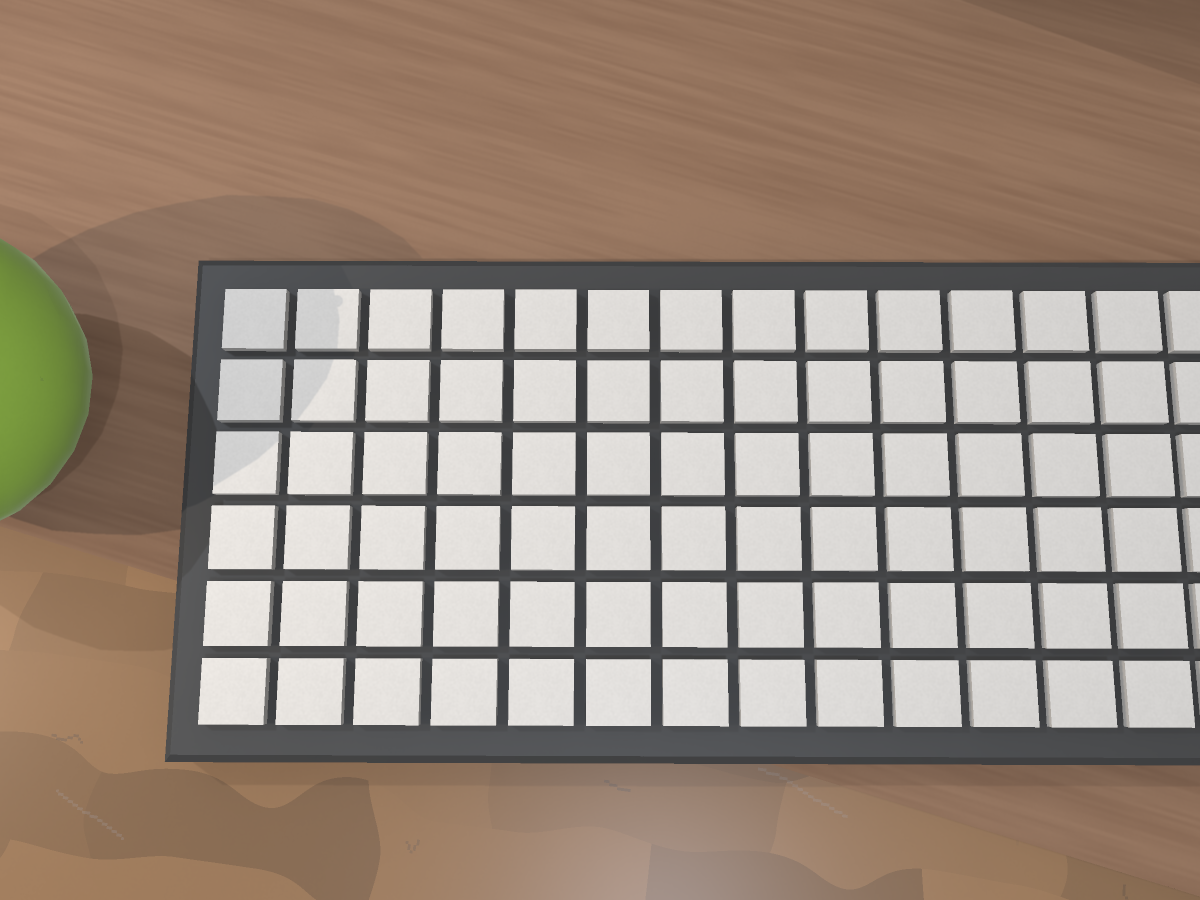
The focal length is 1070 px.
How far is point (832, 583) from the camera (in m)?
0.268
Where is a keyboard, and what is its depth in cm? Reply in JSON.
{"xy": [690, 514], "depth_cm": 27.1}
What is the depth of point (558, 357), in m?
0.281
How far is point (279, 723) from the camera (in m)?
0.263
